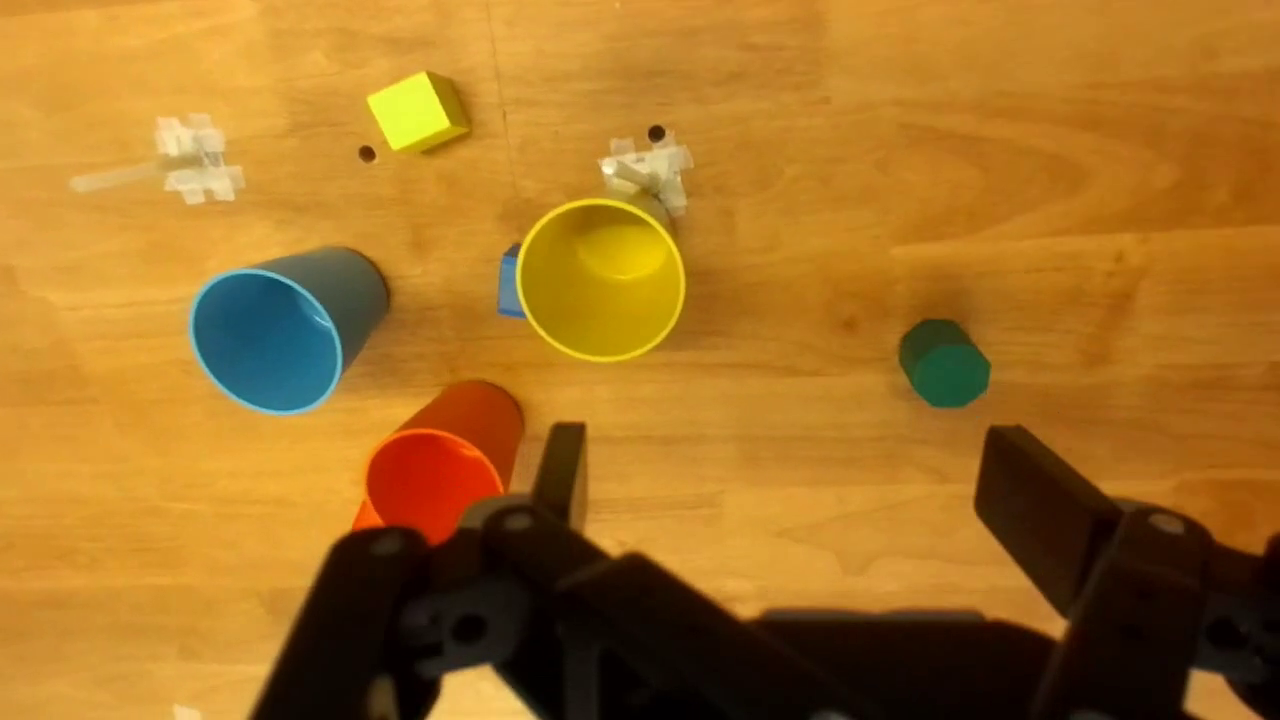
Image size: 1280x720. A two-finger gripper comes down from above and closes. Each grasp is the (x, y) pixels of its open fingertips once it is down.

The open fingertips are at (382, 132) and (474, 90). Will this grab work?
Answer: Yes

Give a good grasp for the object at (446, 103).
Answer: [[363, 137], [495, 83]]

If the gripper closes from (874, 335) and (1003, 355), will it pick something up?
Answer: Yes

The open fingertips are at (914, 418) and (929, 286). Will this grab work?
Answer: Yes

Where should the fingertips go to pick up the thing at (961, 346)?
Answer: [[887, 381], [986, 324]]

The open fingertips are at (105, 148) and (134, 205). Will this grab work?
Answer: Yes

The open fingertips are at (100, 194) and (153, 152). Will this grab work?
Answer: Yes

